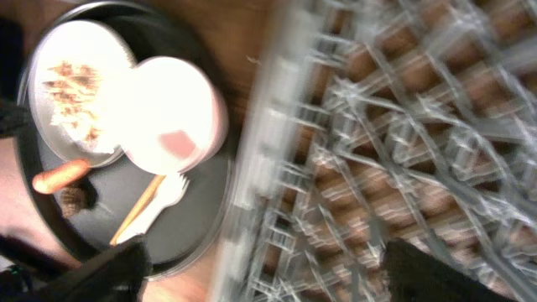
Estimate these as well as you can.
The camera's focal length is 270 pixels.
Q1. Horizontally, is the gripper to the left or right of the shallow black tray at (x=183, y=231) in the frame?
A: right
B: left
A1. A

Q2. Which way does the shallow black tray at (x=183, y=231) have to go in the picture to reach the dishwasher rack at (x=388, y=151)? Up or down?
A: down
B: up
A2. B

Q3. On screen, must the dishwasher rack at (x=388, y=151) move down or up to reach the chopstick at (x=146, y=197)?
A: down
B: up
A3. A

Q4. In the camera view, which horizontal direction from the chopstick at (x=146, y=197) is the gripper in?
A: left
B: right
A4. B

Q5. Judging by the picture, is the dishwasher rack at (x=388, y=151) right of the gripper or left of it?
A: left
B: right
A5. B

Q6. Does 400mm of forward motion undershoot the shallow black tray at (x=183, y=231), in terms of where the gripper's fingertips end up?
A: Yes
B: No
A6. B

